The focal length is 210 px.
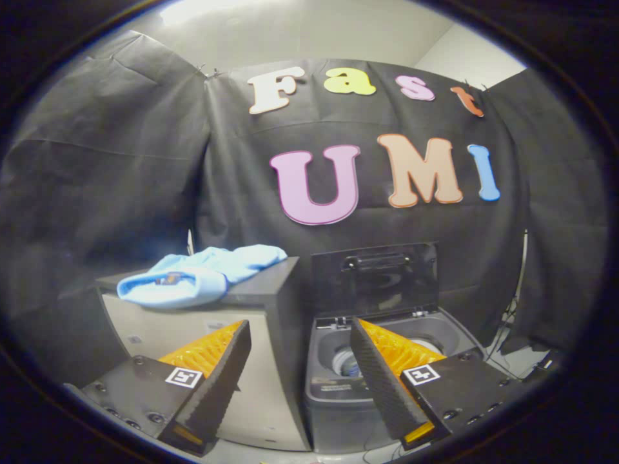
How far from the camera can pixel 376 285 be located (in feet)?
1.628

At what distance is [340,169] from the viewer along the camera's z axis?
687 millimetres

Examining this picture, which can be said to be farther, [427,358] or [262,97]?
[262,97]

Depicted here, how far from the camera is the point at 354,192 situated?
2.258 ft

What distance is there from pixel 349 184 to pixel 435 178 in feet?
1.118

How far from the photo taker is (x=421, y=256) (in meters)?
0.481

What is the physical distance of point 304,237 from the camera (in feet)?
2.338

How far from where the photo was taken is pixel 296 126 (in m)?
0.688

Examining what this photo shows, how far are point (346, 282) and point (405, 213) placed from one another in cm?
37.2

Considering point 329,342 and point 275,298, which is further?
point 329,342

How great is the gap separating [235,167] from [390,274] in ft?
2.099

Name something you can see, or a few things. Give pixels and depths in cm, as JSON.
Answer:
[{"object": "cabinet", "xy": [262, 289], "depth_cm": 26.2}, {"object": "grey open-lidded washing machine", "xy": [338, 386], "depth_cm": 26.5}]

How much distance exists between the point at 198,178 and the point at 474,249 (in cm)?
111.3

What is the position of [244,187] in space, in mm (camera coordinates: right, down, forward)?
(-227, -183, 706)

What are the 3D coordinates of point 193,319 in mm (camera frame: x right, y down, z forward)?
(-166, 142, 244)

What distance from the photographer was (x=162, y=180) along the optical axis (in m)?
0.511

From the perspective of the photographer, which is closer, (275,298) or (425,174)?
(275,298)

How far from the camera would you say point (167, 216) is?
0.541 m
